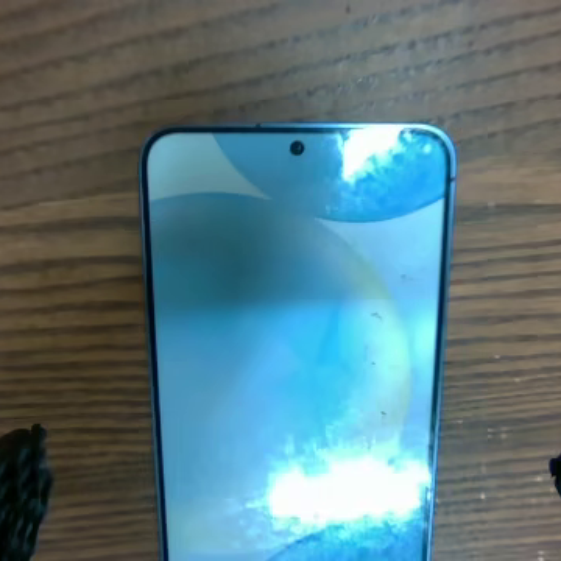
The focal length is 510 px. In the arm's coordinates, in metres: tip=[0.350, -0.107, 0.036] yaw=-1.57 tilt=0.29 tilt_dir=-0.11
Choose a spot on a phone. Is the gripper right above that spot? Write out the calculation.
Phone: at (299, 211)
Where the gripper would land: (281, 387)
Error right in the image ≈ 0.004 m
Error up in the image ≈ 0.045 m
Image right, in the arm's axes = (cos(yaw), sin(yaw)) = (cos(-1.57), sin(-1.57)) = (0.001, -1.000)
Image up, in the arm's axes = (-sin(yaw), cos(yaw)) = (1.000, 0.001)
Move = error right · image right + error up · image up = 0.004 · (0.001, -1.000) + 0.045 · (1.000, 0.001) = (0.045, -0.004) m
Goal = tip + move = (0.350, -0.107) + (0.045, -0.004) = (0.395, -0.111) m
Length of the move = √(0.045² + (-0.004)²) = 0.045 m
Lined up (within 0.02 m)? 0.045 ≥ 0.02, so no
